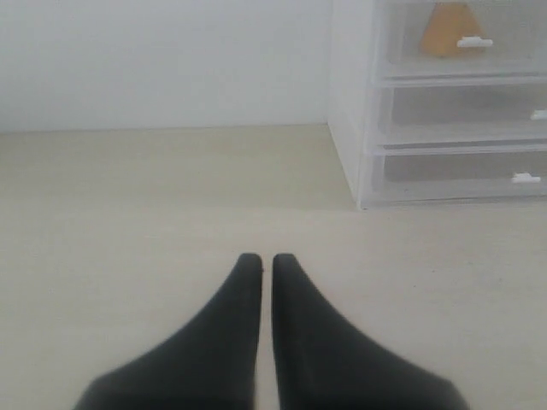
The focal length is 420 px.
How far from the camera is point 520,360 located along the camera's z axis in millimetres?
305

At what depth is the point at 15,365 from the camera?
328mm

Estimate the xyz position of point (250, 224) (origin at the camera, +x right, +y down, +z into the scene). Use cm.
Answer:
(-2.3, 4.2, 46.6)

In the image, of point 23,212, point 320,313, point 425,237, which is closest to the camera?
point 320,313

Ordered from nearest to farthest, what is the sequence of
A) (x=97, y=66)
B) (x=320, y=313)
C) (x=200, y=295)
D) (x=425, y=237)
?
(x=320, y=313) → (x=200, y=295) → (x=425, y=237) → (x=97, y=66)

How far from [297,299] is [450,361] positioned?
273mm

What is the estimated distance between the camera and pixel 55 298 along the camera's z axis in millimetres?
388

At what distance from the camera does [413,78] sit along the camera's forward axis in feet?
1.343

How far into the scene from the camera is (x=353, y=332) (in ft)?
0.244

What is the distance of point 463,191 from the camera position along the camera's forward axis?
1.566ft

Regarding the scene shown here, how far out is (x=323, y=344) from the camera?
0.070m

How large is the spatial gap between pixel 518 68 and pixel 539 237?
16.6cm

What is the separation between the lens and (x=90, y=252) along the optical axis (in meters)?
0.442

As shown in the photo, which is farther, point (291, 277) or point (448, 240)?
point (448, 240)

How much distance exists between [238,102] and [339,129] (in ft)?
0.596

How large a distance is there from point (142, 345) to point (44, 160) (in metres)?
0.419

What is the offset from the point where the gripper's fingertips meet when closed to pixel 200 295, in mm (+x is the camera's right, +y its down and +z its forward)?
(-66, 66, 259)

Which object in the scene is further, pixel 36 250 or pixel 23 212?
pixel 23 212

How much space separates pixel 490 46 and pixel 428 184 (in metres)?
0.153

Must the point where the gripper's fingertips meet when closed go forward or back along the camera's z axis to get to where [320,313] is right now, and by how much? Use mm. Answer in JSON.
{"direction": "back", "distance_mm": 37}

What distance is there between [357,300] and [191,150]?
36.9 centimetres

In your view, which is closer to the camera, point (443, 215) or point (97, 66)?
point (443, 215)

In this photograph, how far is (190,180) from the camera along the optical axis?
55.8cm

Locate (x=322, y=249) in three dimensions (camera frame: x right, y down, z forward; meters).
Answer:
(0.051, 0.064, 0.422)

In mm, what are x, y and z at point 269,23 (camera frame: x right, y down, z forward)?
(-3, -235, 609)

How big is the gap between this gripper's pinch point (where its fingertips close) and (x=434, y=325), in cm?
26.3

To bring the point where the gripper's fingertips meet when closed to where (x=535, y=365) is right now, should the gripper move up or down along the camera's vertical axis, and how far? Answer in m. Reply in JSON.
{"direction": "down", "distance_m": 0.095}
